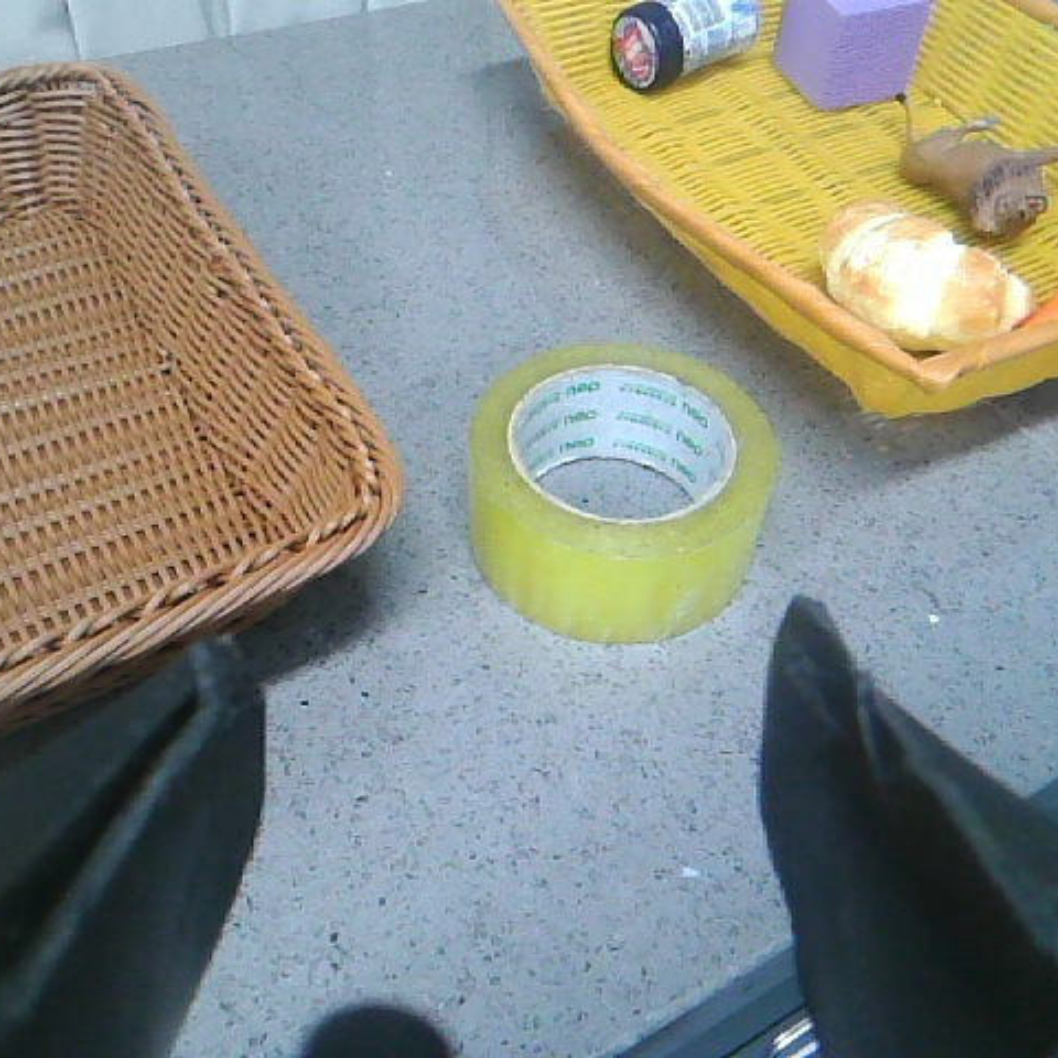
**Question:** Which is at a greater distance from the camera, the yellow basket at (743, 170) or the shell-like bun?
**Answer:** The yellow basket.

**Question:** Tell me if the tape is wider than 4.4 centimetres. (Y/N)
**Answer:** Y.

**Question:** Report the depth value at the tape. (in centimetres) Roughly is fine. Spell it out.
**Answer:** Thirty-six centimetres.

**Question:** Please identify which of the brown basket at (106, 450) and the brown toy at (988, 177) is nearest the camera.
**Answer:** The brown basket.

